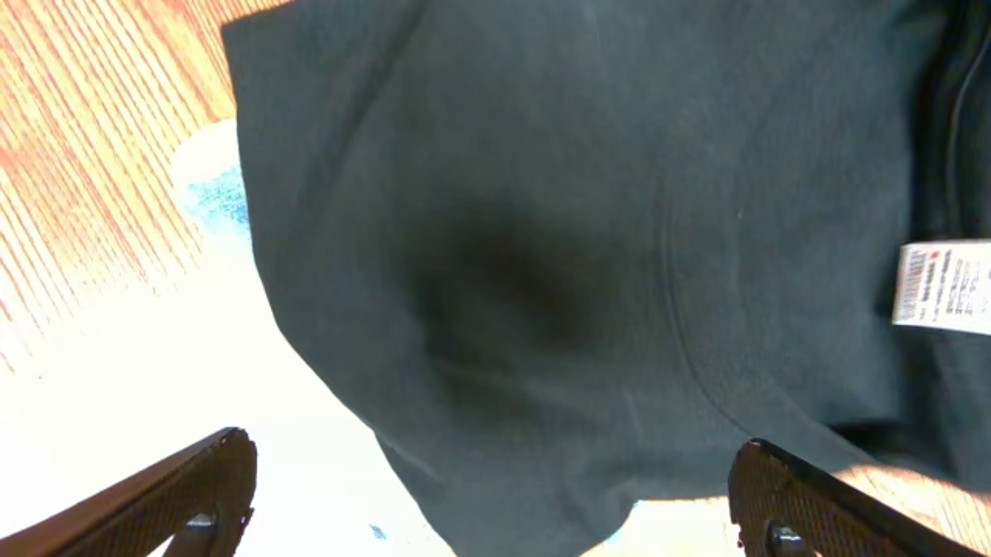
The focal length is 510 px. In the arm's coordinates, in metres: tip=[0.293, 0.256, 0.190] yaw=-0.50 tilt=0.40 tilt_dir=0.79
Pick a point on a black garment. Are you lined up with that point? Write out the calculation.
Black garment: at (593, 194)
Spot straight below the gripper: (467, 359)
Offset right in the image ≈ 0.040 m
Offset up in the image ≈ 0.056 m
Image right, in the arm's axes = (cos(yaw), sin(yaw)) = (cos(-0.50), sin(-0.50)) = (0.878, -0.479)
Image up, in the arm's axes = (-sin(yaw), cos(yaw)) = (0.479, 0.878)
Move = offset right × image right + offset up × image up = 0.040 × (0.878, -0.479) + 0.056 × (0.479, 0.878) = (0.062, 0.030) m
New position = tip + move = (0.293, 0.256) + (0.062, 0.030) = (0.355, 0.286) m
Length of the move = √(0.062² + 0.030²) = 0.069 m
Lined up (within 0.02 m)? 0.069 ≥ 0.02, so no
